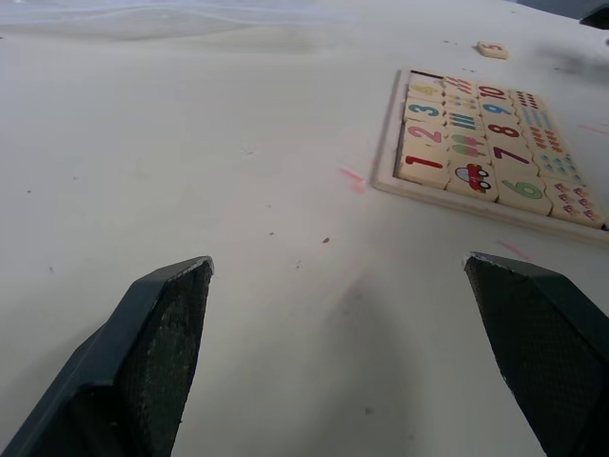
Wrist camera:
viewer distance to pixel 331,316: 134 millimetres
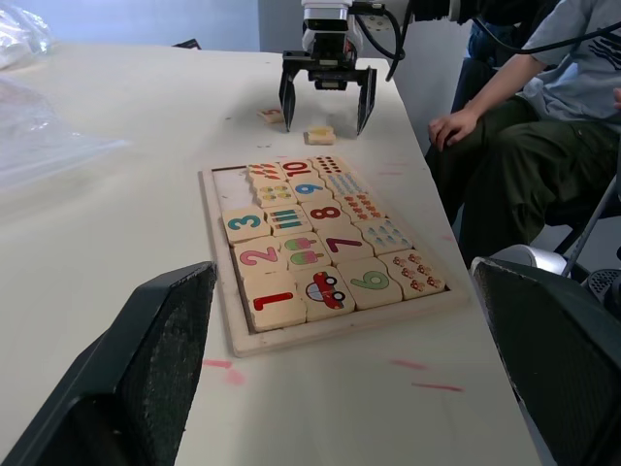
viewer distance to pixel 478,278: 104 millimetres
